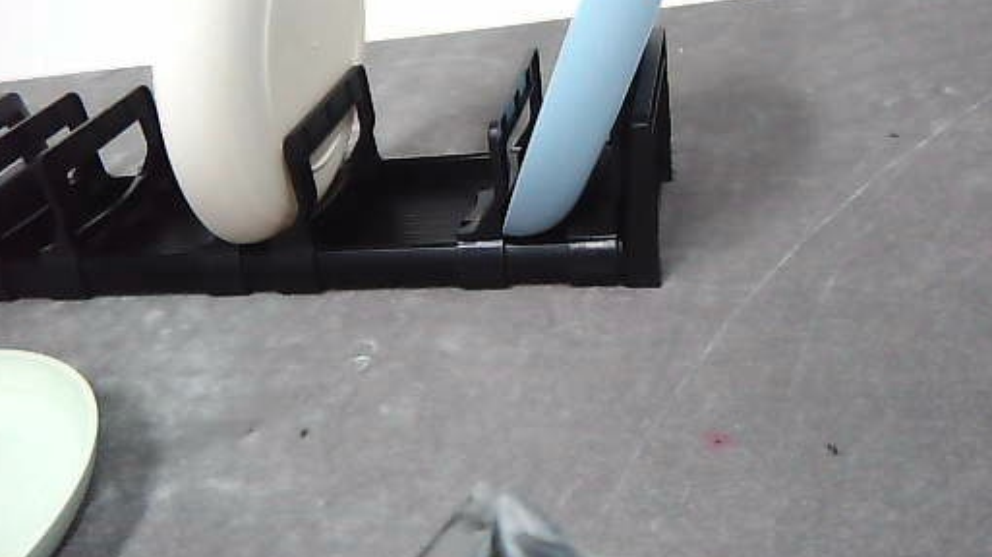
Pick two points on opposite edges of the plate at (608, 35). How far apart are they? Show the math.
Real size ~ 3.0 cm
Edges: (562, 45), (635, 73)
Size in pixels = sqrt((635 - 562)**2 + (73 - 45)**2) = 78 px
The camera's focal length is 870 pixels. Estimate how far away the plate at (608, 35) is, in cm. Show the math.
Distance from the camera = focal length * real size / size in pixels = 870 * 3.0 / 78 = 33.5 cm
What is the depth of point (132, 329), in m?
0.438
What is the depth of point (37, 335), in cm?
45.0
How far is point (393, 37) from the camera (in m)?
0.784
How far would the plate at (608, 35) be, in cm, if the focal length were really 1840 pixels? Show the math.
Distance from the camera = focal length * real size / size in pixels = 1840 * 3.0 / 78 = 70.8 cm
